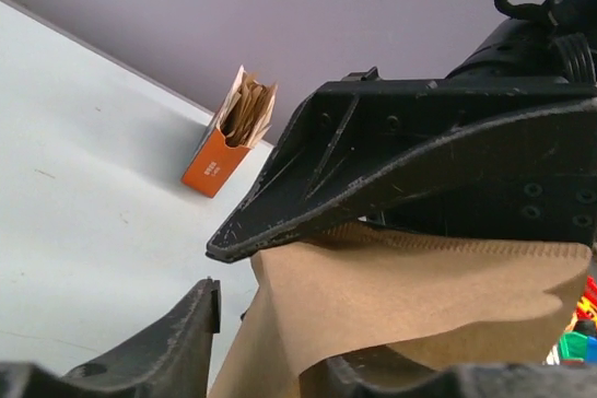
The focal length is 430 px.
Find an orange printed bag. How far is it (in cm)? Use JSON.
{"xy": [227, 148], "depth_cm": 55.3}
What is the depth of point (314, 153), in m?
0.170
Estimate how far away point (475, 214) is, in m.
0.168
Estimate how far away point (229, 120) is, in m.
0.572
